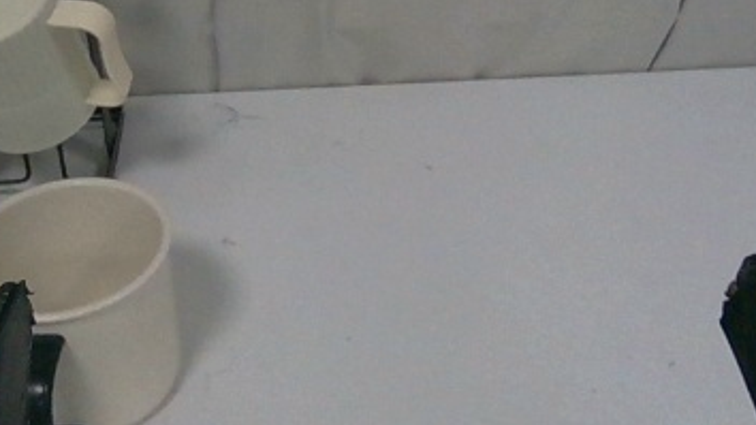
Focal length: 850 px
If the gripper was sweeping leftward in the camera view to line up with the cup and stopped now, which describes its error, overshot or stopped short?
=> stopped short
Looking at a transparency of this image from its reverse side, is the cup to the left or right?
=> right
